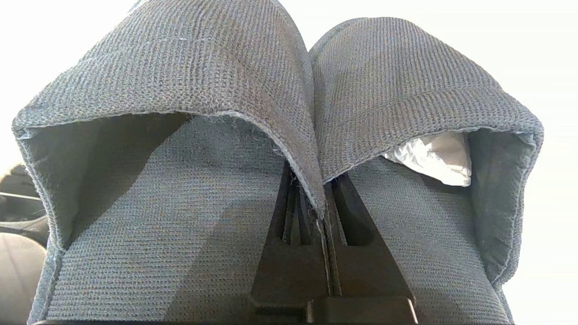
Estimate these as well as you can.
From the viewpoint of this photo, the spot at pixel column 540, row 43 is 459 millimetres away.
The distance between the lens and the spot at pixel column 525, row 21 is 451 millimetres.
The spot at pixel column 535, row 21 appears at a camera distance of 452 millimetres.
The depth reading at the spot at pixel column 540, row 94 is 474 millimetres.
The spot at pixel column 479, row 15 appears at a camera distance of 448 millimetres.
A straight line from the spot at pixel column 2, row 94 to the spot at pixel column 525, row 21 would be 814 millimetres long.
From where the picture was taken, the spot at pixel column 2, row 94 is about 463 millimetres away.
